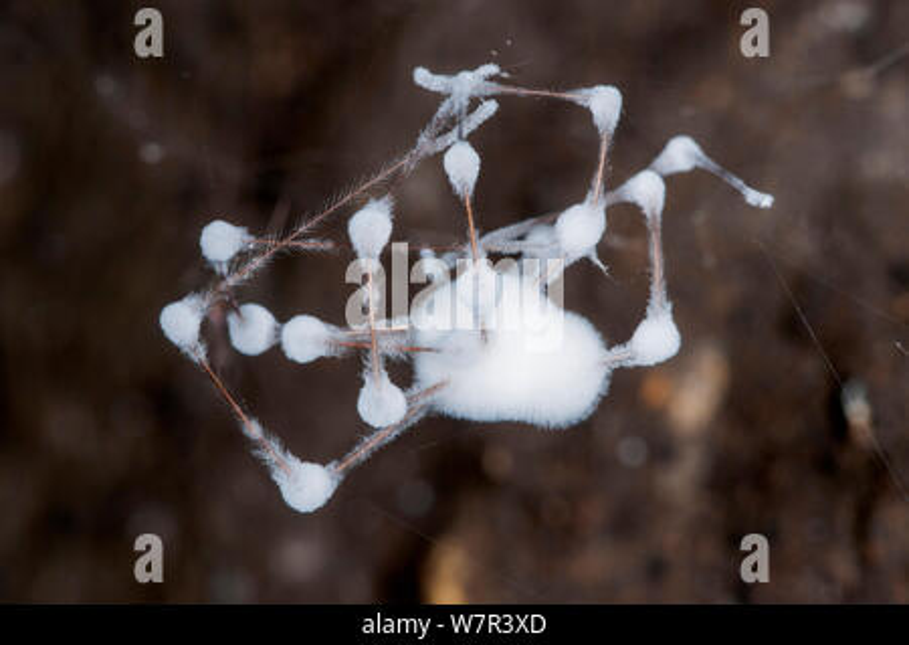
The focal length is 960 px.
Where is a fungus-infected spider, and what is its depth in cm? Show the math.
Position in the image: (457, 314)
Opposite edges: (221, 387), (760, 193)
Size in the image = sqrt((760 - 221)^2 + (387 - 193)^2) = 573 px
Physical size ≈ 2.4 cm
Depth = focal length * physical size / size in the image = 960 * 2.4 / 573 = 4.0 cm
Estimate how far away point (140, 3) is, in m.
0.043
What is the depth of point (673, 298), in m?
0.041
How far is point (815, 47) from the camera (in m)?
0.038
